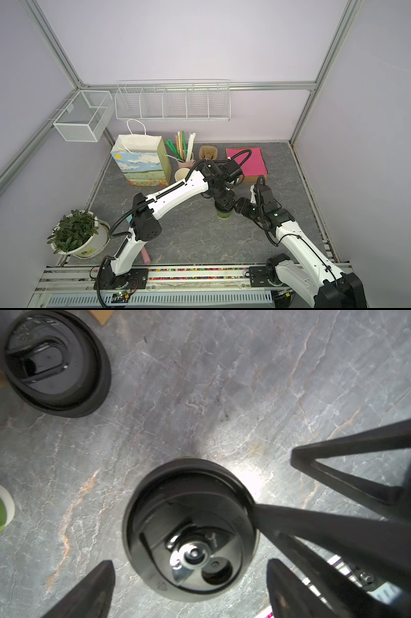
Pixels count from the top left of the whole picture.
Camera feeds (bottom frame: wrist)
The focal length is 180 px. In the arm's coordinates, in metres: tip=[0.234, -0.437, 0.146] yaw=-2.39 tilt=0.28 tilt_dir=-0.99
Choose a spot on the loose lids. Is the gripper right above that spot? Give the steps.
Loose lids: pixel (57, 363)
Spot straight below the gripper: (185, 562)
Offset right in the image: about -0.110 m
Offset up in the image: about 0.124 m
Image right, in the arm's axes = (cos(yaw), sin(yaw)) = (cos(-2.39), sin(-2.39)) = (-0.731, -0.683)
Image up, in the arm's axes = (-sin(yaw), cos(yaw)) = (0.683, -0.731)
Move = offset right * image right + offset up * image up = -0.110 * (-0.731, -0.683) + 0.124 * (0.683, -0.731) = (0.165, -0.016) m
Goal = tip + move = (0.234, -0.437) + (0.165, -0.016) = (0.399, -0.453) m
Length of the move = sqrt(0.165^2 + (-0.016)^2) = 0.166 m
Lined up (within 0.02 m)? 0.166 >= 0.02, so no
